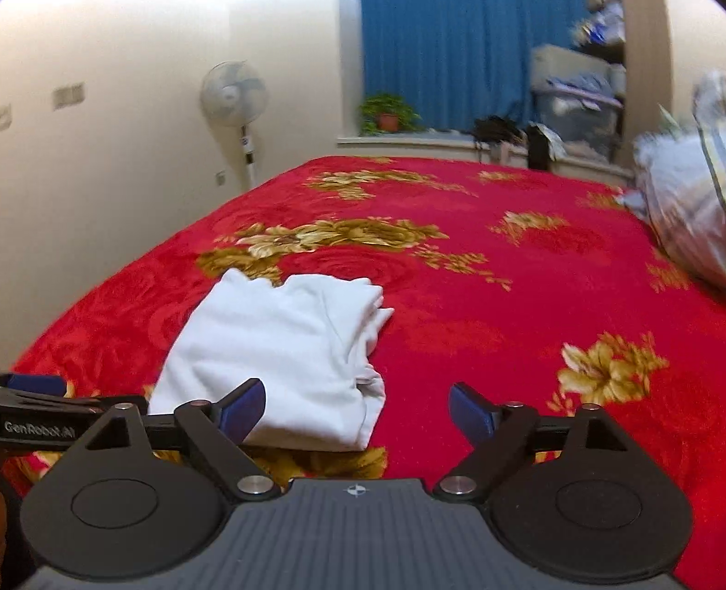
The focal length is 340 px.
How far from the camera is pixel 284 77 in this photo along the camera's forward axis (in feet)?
6.203

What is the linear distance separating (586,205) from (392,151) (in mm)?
1354

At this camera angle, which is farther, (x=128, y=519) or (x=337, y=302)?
(x=337, y=302)

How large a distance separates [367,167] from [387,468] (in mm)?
1328

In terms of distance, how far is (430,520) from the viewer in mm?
47

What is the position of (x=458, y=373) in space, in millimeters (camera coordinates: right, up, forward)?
(107, -88, 369)

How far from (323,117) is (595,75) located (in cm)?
187.8

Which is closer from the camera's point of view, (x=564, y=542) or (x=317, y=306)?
(x=564, y=542)

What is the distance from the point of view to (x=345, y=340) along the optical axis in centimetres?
34.0

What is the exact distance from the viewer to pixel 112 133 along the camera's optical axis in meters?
1.203

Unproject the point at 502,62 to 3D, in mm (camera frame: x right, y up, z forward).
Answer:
(1073, 1782, 2039)

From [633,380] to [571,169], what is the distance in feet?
6.392

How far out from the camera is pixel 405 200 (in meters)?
0.974

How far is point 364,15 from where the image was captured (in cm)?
208.3

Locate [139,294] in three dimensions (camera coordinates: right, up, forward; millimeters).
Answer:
(-404, 4, 531)

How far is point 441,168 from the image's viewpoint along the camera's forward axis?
139.4 cm

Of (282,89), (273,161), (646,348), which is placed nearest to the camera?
(646,348)

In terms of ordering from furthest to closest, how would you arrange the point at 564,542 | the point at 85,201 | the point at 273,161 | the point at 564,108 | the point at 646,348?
the point at 273,161 > the point at 564,108 > the point at 85,201 > the point at 646,348 > the point at 564,542

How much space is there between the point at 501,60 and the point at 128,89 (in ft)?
8.211

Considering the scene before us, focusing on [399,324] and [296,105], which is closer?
[399,324]

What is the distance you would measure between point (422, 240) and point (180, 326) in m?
0.493

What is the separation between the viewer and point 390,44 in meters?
2.182

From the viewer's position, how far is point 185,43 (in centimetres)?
144.2
